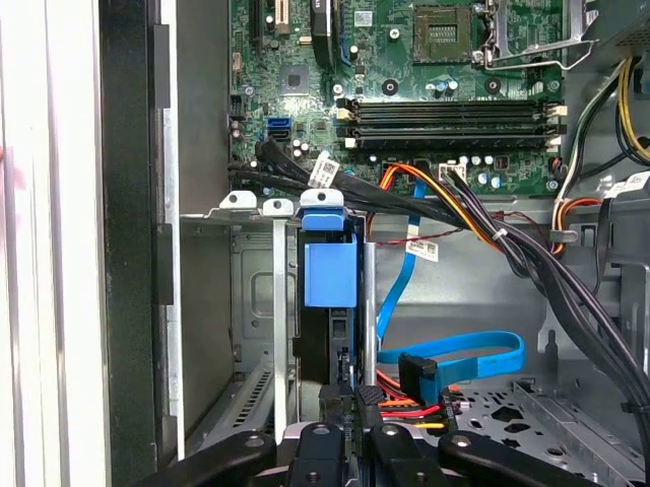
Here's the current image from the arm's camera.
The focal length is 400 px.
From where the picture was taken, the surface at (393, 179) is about 10.8 in away.
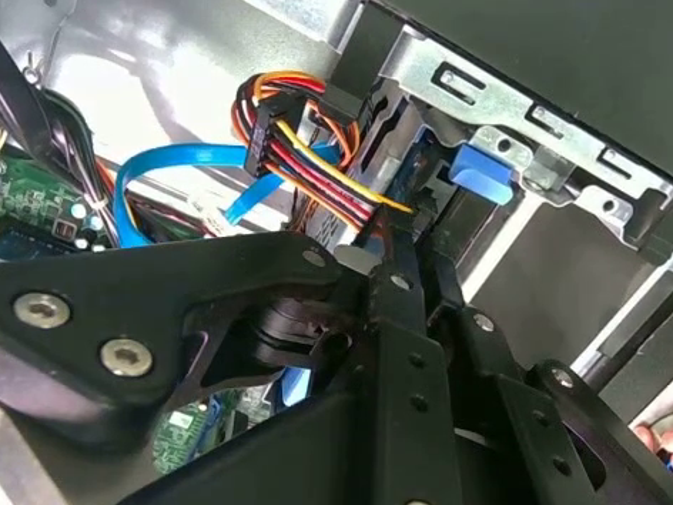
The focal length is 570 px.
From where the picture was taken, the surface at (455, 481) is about 2.8 in away.
